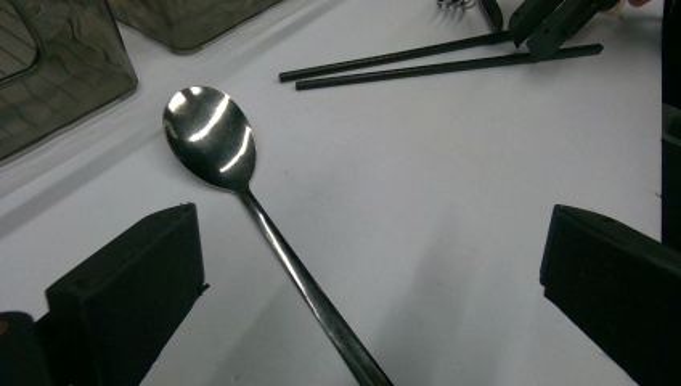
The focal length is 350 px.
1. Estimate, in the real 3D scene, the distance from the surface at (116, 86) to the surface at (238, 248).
10.7 centimeters
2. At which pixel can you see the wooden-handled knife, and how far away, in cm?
No wooden-handled knife in this image
